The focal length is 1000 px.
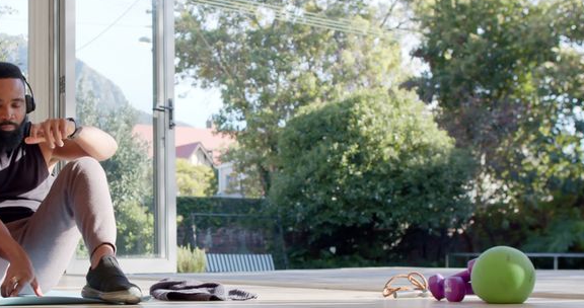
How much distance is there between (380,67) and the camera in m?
13.8

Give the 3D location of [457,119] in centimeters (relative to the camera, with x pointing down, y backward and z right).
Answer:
(-43, -1286, 207)

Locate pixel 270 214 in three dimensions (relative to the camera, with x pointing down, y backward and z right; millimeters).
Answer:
(731, -12163, -265)

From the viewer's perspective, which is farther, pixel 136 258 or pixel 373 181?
pixel 373 181

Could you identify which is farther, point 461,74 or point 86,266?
point 461,74

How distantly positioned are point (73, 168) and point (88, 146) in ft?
0.42

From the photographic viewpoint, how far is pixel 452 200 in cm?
1174

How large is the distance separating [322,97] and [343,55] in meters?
0.65

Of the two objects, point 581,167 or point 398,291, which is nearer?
point 398,291

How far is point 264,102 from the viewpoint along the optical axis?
1349 cm

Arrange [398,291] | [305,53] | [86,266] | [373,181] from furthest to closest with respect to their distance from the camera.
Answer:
1. [305,53]
2. [373,181]
3. [86,266]
4. [398,291]

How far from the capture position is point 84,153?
105 inches

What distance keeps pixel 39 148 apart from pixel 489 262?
131 centimetres

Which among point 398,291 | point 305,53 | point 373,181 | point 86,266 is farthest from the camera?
point 305,53

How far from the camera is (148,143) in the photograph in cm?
537

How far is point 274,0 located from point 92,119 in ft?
28.6

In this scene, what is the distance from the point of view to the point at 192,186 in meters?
14.6

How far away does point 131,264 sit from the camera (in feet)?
17.1

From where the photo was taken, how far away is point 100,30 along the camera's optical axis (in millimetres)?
5310

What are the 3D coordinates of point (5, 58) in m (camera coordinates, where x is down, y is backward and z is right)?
(-0.59, -6.07, -1.76)

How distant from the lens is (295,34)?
1371 cm

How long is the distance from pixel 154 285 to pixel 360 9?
443 inches

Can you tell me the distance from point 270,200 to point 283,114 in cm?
171
